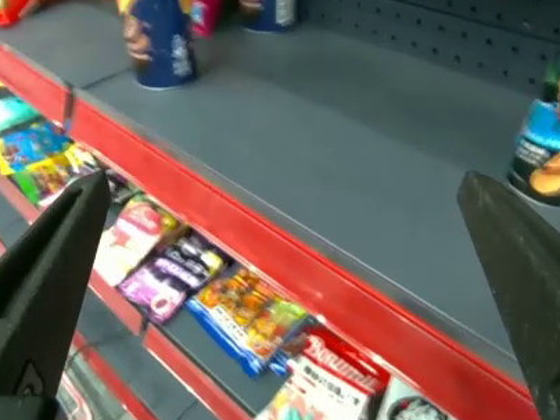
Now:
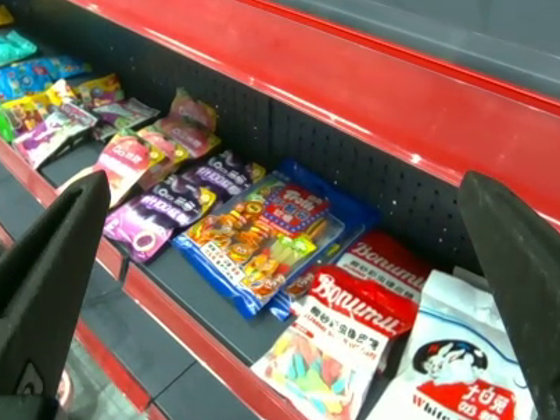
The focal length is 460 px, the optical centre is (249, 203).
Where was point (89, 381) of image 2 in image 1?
[107, 412]
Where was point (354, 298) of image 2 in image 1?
[339, 359]
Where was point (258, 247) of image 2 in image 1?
[259, 310]
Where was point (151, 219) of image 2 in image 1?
[166, 282]
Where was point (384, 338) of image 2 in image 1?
[363, 396]
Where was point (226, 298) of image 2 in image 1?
[233, 358]
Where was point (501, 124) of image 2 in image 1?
[409, 339]
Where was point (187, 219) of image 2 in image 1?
[197, 281]
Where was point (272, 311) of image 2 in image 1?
[271, 367]
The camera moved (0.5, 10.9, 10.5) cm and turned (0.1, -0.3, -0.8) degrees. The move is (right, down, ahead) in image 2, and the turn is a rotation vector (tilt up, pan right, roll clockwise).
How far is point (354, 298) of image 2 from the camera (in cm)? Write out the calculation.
Match in image 1: (339, 359)
Lens distortion: small
Corrected for the turn = (339, 359) rotated by (-0.1, 0.3, 0.8) degrees = (339, 361)
Disparity in y = 361 − 298 = 63 px
Pixels from centre = 361 − 203 = 158 px
Depth = (focal length × move down − pixels from centre × move ahead) / disparity = (460 × 10.9 − 158 × 10.5) / 63 = (5014 − 1659) / 63 = 3355 / 63 = 53.3 cm
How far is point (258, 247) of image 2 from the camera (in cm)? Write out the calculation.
Match in image 1: (259, 310)
Lens distortion: small
Corrected for the turn = (259, 310) rotated by (-0.1, 0.3, 0.8) degrees = (260, 311)
Disparity in y = 311 − 247 = 64 px
Pixels from centre = 311 − 203 = 108 px
Depth = (focal length × move down − pixels from centre × move ahead) / disparity = (460 × 10.9 − 108 × 10.5) / 64 = (5014 − 1134) / 64 = 3880 / 64 = 60.6 cm
